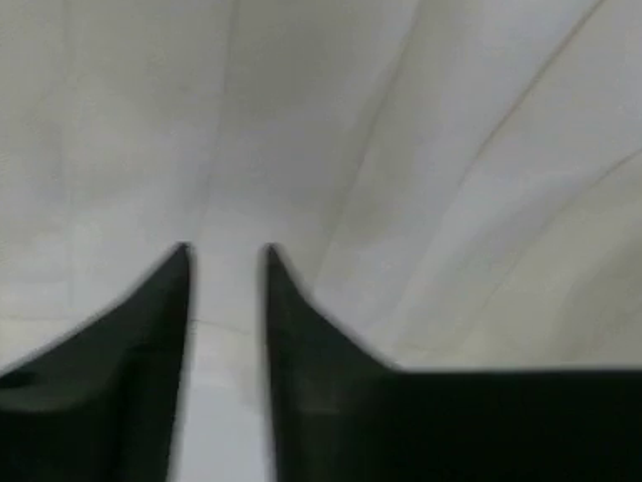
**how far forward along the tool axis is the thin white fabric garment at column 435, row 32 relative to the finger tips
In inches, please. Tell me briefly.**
Looks like 2.4 inches.

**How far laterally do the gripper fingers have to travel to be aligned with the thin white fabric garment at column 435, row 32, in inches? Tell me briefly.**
Maybe 2.2 inches right.

